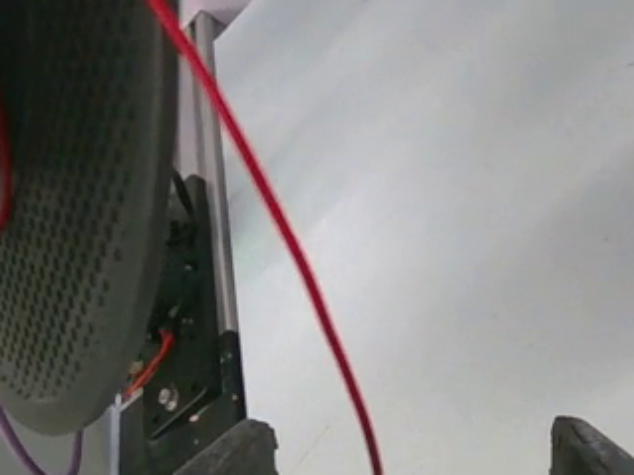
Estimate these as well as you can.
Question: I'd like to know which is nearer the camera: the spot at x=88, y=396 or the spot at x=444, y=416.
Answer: the spot at x=88, y=396

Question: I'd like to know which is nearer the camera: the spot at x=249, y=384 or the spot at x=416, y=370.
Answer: the spot at x=416, y=370

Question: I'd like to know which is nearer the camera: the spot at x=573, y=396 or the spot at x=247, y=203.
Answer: the spot at x=573, y=396

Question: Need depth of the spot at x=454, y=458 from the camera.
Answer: roughly 36.0 cm

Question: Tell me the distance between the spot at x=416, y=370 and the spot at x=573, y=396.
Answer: roughly 9.2 cm

